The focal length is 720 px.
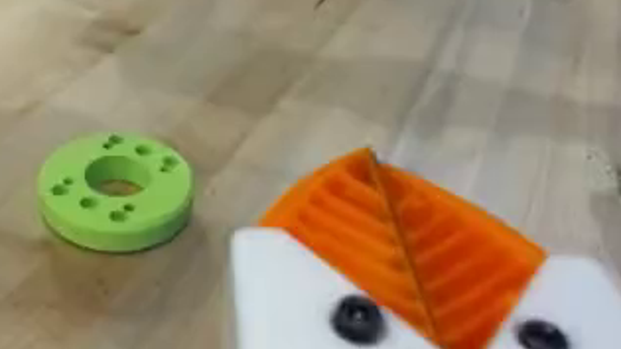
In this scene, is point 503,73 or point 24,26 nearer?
point 24,26

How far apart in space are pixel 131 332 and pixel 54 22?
1.070 feet

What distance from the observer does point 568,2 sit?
778mm

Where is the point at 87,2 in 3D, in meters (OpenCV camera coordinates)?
(-0.195, -0.151, 0.605)

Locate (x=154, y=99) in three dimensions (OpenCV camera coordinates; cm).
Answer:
(-11.2, -5.4, 50.6)

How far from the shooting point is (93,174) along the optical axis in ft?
1.339

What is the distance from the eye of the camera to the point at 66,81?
0.502 meters

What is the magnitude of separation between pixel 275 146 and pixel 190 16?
0.633 feet

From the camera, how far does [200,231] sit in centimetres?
40.8

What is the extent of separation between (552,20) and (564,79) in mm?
120

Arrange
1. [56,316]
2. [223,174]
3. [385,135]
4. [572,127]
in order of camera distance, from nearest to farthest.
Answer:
[56,316] < [223,174] < [385,135] < [572,127]

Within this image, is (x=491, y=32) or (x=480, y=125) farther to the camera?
(x=491, y=32)

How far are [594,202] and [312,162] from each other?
0.185 meters

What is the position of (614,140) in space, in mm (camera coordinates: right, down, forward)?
(220, -26, 572)

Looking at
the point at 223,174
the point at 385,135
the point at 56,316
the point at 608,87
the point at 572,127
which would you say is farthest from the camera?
the point at 608,87

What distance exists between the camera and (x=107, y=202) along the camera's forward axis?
14.99 inches

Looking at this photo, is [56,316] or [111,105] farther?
[111,105]

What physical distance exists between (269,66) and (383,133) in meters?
0.111

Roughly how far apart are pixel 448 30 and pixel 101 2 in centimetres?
31.5

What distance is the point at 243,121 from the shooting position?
0.504 metres

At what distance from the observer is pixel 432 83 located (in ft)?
1.955

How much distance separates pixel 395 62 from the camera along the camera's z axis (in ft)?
2.011

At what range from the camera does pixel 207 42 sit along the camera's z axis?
0.586m
